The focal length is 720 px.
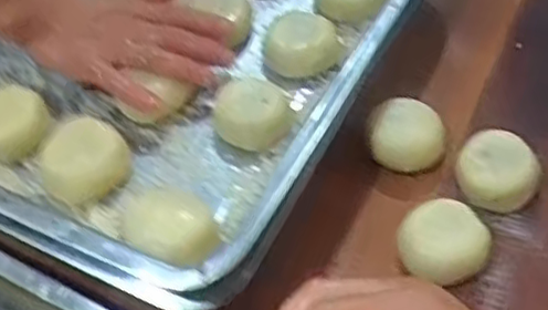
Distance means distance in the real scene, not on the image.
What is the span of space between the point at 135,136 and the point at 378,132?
0.173m

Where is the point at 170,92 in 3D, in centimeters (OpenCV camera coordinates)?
(-7.3, -4.4, 51.1)

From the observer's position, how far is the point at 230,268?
15.70 inches

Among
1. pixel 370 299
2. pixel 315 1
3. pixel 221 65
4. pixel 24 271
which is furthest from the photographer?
pixel 315 1

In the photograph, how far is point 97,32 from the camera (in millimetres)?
518

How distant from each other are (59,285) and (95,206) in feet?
0.233

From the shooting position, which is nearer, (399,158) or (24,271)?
(24,271)

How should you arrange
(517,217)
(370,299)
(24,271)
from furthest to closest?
(517,217) → (24,271) → (370,299)

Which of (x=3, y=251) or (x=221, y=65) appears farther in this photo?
(x=221, y=65)

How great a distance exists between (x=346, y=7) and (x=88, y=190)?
25.2cm

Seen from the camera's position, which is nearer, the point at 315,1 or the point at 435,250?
the point at 435,250

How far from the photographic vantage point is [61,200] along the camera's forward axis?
48.3 centimetres

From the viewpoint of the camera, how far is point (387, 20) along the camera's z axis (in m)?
0.525

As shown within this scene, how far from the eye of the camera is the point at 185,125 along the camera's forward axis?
51.7 cm

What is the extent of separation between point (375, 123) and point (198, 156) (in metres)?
0.128

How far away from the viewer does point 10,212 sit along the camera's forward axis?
0.431 metres

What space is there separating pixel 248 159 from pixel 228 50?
98 mm

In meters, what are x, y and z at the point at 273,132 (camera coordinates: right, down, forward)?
(0.000, -0.016, 0.506)

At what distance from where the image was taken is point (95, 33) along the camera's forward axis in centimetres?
51.8

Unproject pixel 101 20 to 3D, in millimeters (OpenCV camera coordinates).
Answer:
(-124, -96, 520)

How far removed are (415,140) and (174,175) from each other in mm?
171

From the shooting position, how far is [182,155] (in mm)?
500

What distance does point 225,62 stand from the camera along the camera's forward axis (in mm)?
541
